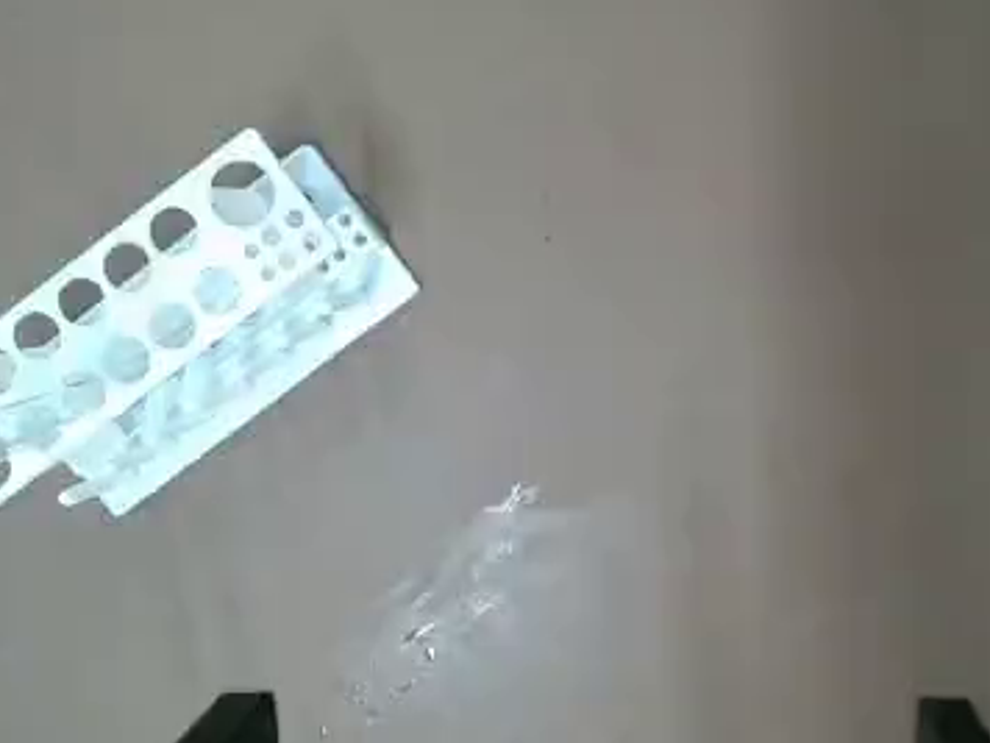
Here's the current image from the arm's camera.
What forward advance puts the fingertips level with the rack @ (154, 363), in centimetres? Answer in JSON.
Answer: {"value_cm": 34.8}
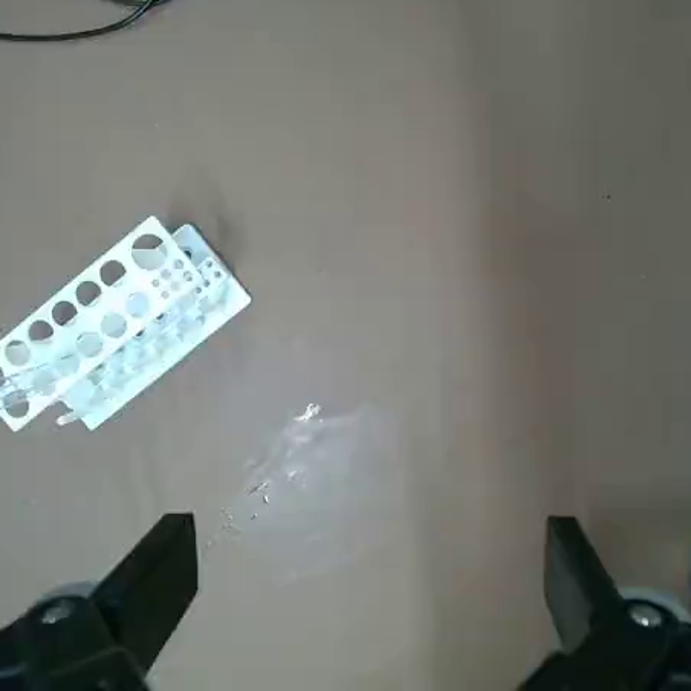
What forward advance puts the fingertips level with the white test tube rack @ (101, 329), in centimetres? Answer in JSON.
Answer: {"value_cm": 35.0}
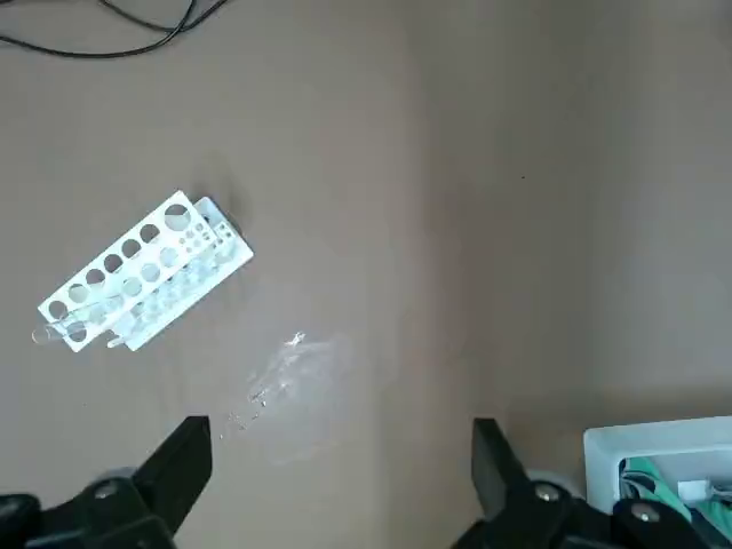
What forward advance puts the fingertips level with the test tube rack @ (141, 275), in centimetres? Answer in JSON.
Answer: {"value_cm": 34.7}
